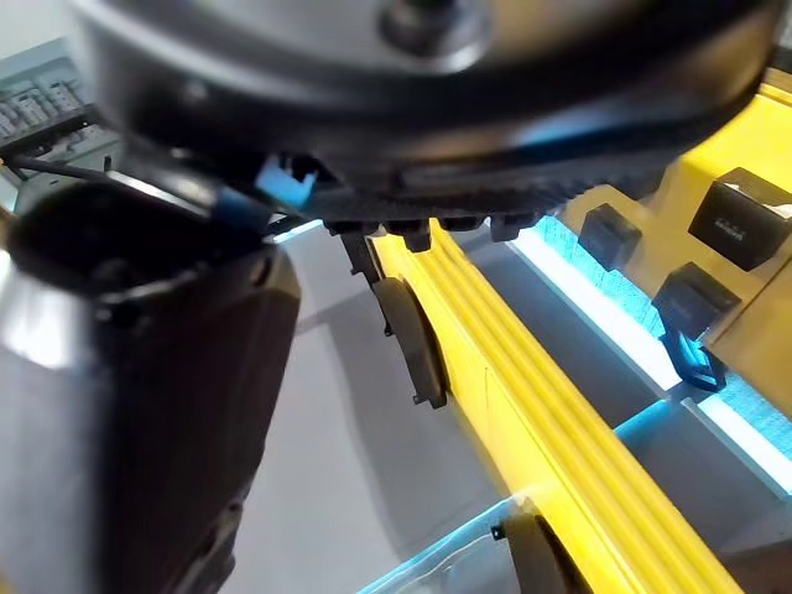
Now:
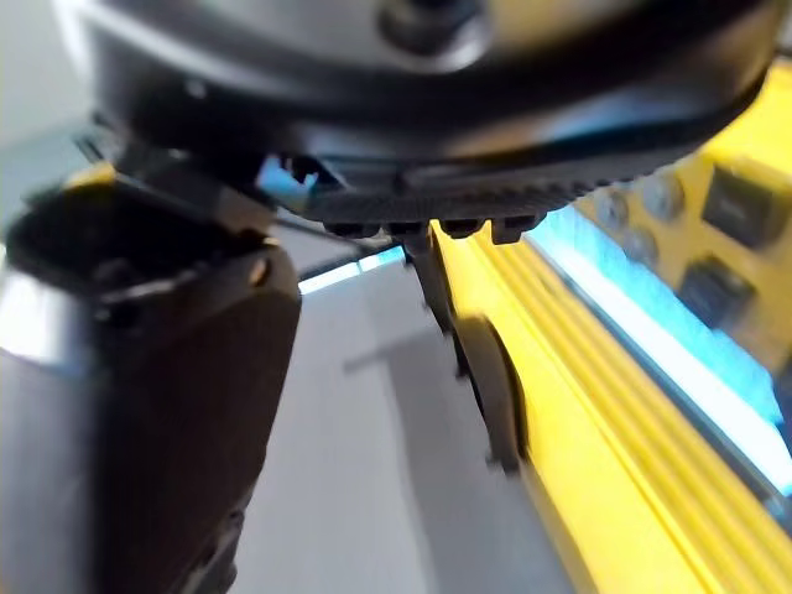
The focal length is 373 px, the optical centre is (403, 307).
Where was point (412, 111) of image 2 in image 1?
on the gripper
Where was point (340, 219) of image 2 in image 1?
on the gripper
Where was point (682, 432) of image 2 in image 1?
[549, 375]
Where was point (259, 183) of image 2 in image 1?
on the gripper
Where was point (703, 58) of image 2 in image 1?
on the gripper
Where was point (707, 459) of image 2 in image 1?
[566, 394]
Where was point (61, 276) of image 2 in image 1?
on the gripper
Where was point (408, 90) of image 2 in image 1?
on the gripper
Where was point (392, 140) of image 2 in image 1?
on the gripper
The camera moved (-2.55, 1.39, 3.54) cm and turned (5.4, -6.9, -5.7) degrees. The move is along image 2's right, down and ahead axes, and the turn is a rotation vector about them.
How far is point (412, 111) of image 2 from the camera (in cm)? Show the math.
Match in image 1: it moves with the camera, so can't triangulate
Estimated depth: about 4.7 cm
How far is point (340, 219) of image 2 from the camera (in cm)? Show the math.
Match in image 1: it moves with the camera, so can't triangulate
Estimated depth: about 7.4 cm
